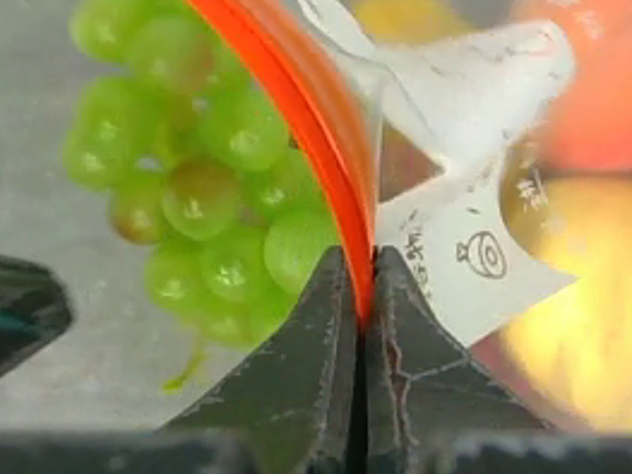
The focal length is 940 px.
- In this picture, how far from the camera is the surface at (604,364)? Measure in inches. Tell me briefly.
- About 10.2 inches from the camera.
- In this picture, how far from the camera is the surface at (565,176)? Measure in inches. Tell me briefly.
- About 10.4 inches from the camera.
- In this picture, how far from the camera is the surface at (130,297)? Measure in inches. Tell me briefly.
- About 15.6 inches from the camera.
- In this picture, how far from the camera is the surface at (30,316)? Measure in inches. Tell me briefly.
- About 8.2 inches from the camera.
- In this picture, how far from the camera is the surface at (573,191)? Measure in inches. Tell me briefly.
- About 10.3 inches from the camera.
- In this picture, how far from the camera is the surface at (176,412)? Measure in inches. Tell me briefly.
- About 15.3 inches from the camera.
